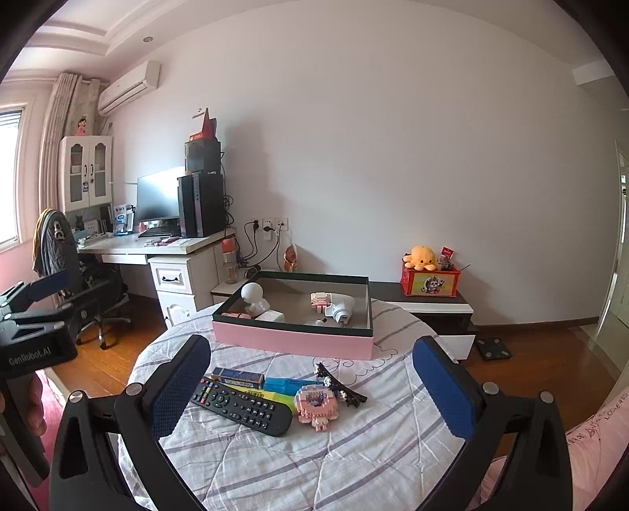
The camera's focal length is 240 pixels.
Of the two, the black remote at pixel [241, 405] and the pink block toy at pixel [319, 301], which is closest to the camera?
the black remote
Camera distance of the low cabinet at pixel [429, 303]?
120.5 centimeters
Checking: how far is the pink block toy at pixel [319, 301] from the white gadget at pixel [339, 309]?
7.3 centimeters
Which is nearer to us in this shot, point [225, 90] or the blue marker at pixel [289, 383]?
the blue marker at pixel [289, 383]
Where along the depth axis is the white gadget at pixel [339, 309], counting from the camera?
46.6 centimeters
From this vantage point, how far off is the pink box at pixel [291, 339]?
38.8 centimeters
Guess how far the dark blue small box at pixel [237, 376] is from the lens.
32.0 centimeters
